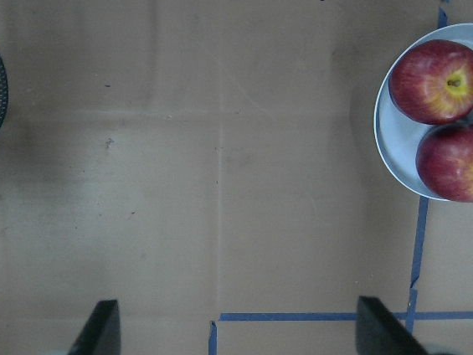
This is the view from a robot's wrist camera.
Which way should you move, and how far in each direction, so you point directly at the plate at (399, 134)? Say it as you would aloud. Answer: Right nineteen centimetres / up seven centimetres
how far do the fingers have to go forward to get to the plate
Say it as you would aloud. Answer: Twenty-six centimetres
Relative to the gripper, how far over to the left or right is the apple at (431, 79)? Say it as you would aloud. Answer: Right nineteen centimetres
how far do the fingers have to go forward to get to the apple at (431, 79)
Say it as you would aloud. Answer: Twenty centimetres
